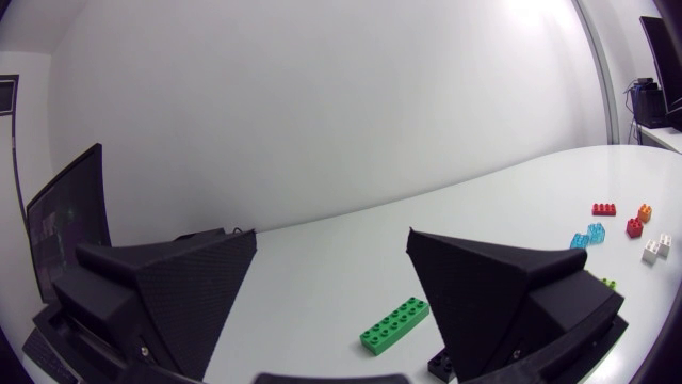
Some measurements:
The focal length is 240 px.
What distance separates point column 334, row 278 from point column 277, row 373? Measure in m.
about 0.230 m
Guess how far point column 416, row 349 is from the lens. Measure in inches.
about 8.5 in
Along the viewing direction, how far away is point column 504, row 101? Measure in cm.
about 69.4 cm
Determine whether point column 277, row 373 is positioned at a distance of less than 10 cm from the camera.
no
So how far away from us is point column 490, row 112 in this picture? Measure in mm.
about 708 mm
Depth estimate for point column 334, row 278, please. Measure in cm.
about 43.5 cm
